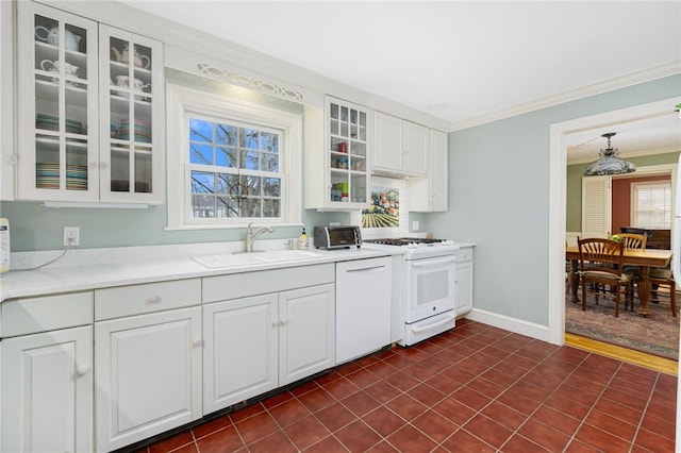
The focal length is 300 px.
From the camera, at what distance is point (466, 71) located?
96.1 inches

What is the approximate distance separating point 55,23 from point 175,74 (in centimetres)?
66

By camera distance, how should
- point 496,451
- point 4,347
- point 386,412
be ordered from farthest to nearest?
point 386,412 → point 496,451 → point 4,347

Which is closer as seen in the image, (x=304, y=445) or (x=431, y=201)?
(x=304, y=445)

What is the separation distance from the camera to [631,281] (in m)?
3.83

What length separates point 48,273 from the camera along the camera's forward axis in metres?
1.58

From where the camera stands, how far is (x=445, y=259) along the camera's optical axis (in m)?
3.09

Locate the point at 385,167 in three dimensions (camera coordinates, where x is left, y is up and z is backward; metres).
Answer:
(-0.47, 0.61, -3.14)

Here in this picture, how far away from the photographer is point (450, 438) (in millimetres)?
1646

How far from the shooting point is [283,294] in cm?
201

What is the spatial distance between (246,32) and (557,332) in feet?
11.8

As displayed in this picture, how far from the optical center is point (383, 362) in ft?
8.28

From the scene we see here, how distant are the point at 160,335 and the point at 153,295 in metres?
0.22

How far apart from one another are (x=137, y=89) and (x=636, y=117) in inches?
145

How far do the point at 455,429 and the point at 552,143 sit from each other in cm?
268

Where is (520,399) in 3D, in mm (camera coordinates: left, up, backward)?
(-1196, -1146, -2006)

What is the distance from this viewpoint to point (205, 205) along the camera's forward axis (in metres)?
2.40

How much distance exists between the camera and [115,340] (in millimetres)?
1451

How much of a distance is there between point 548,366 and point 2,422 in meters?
3.32

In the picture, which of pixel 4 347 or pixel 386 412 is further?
pixel 386 412

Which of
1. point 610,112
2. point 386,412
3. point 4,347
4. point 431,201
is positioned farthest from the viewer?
point 431,201

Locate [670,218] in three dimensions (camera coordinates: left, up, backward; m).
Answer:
(-6.13, 0.15, -5.61)

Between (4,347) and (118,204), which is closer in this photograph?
(4,347)
